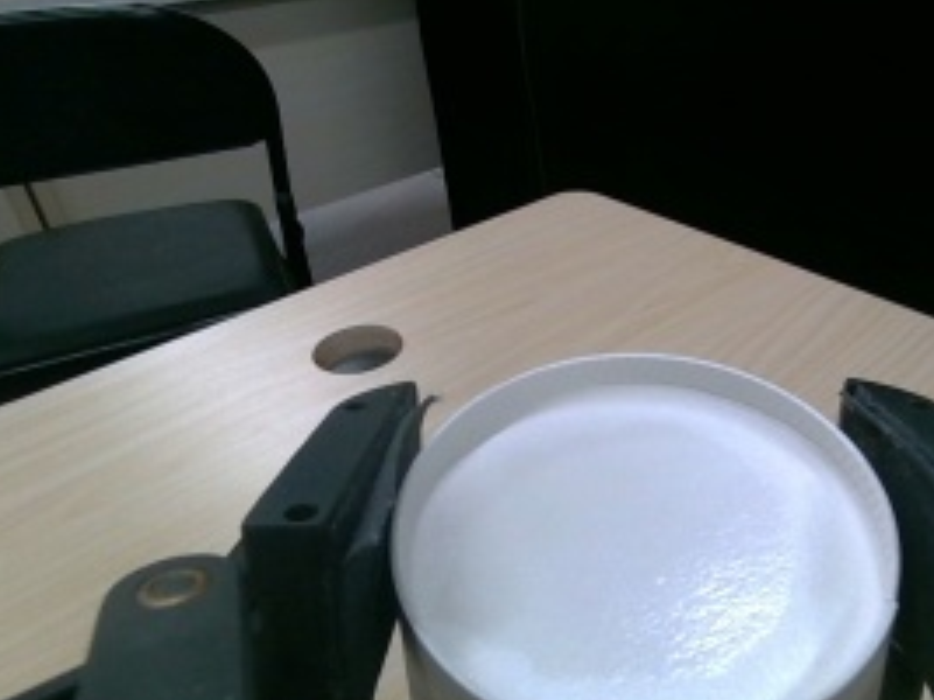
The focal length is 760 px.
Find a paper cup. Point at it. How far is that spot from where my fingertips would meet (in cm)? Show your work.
Where the fingertips would meet: at (621, 439), depth ~ 11.4 cm
Paper cup: at (645, 568), depth ~ 8.0 cm
Ahead = object depth - fingertip depth = 8.0 - 11.4 = -3.4 cm
Right of the fingertips ~ 0.0 cm
Down from the fingertips ~ 1.2 cm
Distance = sqrt(ahead**2 + right**2 + down**2) = sqrt((-3.4)**2 + 0.0**2 + 1.2**2) = 3.6 cm
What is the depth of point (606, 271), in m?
0.491
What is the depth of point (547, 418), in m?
0.096
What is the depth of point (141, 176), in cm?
135.4
